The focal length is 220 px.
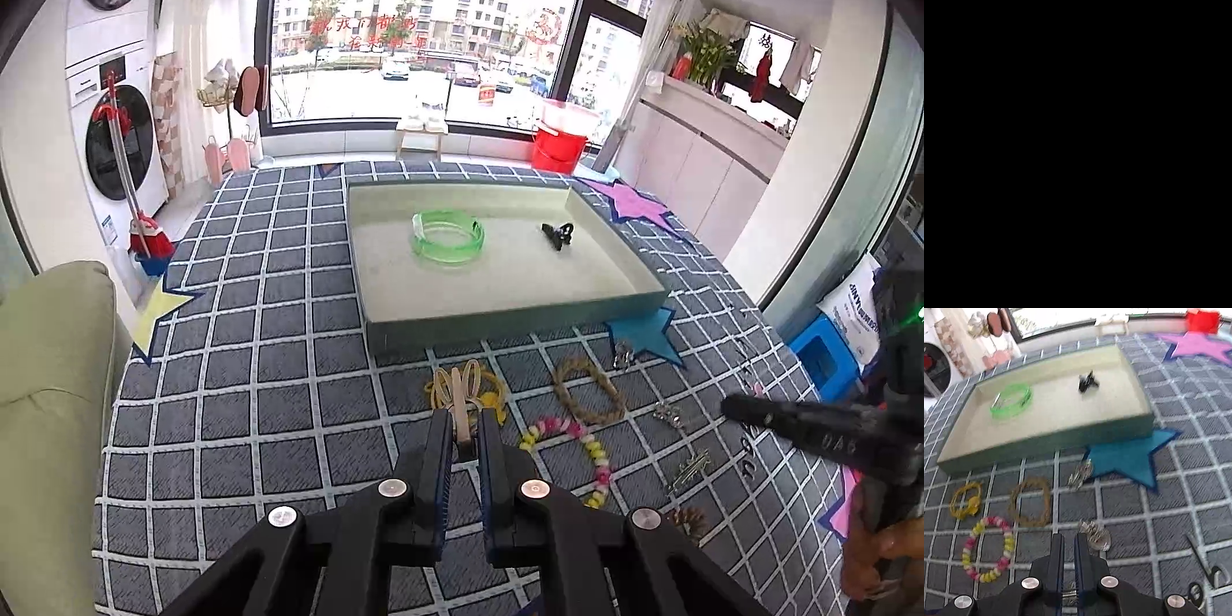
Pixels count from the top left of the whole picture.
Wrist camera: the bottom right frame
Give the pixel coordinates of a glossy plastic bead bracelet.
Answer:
(988, 552)

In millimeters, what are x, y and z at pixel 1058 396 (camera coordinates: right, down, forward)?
(-29, -102, 325)

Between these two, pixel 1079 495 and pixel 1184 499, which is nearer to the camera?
pixel 1184 499

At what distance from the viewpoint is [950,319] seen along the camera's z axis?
1355mm

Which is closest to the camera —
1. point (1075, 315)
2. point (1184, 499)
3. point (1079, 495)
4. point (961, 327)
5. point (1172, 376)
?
point (1184, 499)

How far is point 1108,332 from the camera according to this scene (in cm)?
165.3

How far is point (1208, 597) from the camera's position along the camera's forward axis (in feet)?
0.412

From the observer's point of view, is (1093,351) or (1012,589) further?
(1093,351)

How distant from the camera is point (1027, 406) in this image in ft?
1.086

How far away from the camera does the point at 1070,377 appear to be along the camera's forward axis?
1.160ft

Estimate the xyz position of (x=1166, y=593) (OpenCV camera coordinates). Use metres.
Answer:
(0.073, 0.101, 0.139)

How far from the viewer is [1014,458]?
0.262m

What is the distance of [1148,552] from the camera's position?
0.537 feet

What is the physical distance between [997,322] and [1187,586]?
1.918 m

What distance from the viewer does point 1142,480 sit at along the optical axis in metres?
0.208

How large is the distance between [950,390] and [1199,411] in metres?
0.597

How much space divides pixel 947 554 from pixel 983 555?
5.8 centimetres

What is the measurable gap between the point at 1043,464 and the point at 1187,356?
0.326 metres
